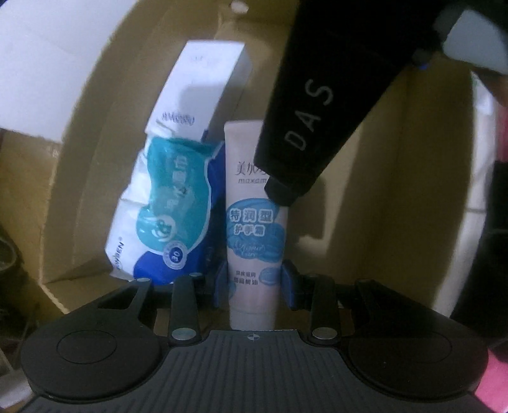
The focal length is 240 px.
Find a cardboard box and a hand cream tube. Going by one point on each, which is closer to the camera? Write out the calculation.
Cardboard box: at (383, 214), depth ≈ 16.9 cm
Hand cream tube: at (254, 221), depth ≈ 12.7 cm
Compare the depths: 12.7 < 16.9
Closer to the camera: hand cream tube
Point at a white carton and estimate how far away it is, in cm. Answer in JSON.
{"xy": [202, 91], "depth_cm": 14.7}
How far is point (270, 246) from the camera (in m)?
0.13
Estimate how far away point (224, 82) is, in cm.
14.4
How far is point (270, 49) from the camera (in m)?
0.18
